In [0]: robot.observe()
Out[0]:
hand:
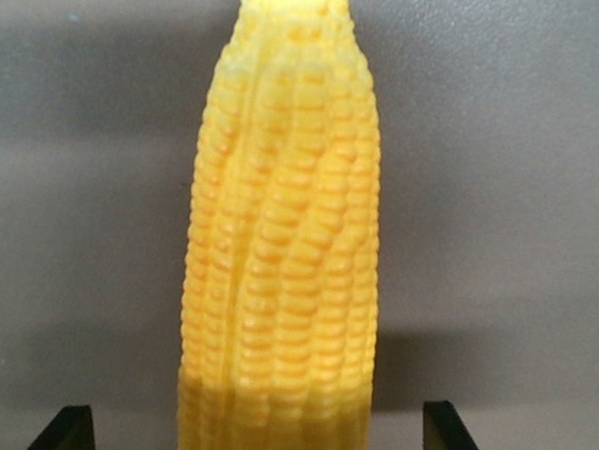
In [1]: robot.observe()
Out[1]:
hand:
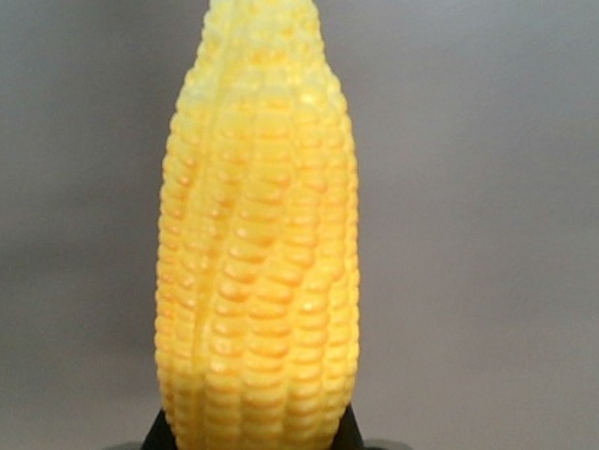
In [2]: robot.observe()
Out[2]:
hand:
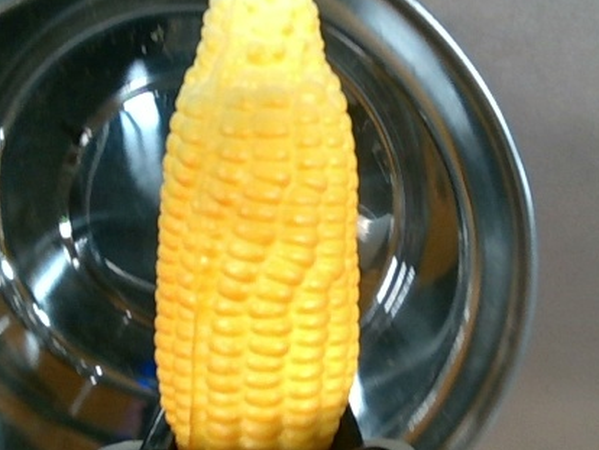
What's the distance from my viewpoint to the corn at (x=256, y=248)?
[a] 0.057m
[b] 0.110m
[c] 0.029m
b

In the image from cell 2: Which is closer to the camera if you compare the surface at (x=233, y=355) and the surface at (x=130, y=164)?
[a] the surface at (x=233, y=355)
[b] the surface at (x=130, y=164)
a

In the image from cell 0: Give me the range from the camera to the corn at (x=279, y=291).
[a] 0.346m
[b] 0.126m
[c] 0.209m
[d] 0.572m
b

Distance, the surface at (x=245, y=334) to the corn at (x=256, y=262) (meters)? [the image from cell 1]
0.016m.

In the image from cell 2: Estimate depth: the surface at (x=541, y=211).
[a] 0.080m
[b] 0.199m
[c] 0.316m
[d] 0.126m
c

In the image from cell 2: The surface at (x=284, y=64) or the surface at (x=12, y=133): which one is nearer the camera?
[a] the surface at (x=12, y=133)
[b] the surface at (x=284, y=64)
b

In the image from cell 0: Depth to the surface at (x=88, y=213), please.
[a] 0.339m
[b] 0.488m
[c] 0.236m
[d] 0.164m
d

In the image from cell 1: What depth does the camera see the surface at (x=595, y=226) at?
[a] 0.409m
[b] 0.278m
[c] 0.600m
b

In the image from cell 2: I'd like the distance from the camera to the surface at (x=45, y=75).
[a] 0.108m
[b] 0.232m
b

